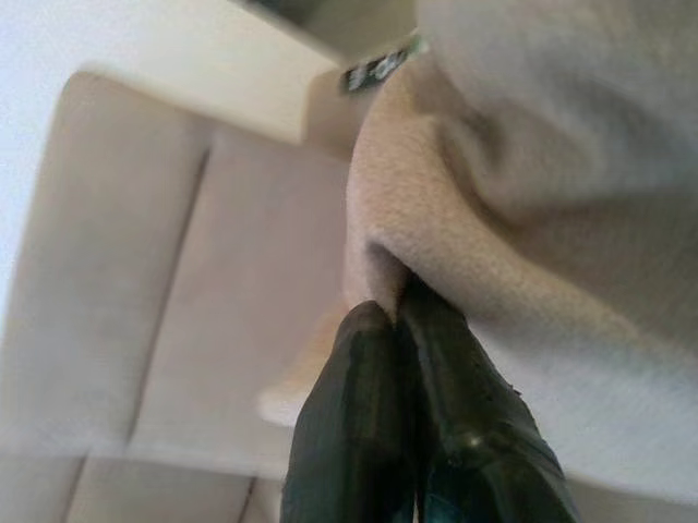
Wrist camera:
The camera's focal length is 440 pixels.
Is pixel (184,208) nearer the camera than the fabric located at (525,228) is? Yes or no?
No
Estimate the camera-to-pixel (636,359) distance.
7.7 cm
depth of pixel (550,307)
7.5 cm
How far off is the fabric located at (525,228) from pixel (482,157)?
1.6 cm
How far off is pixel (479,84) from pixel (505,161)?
1.6 cm
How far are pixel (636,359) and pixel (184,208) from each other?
71.8 cm
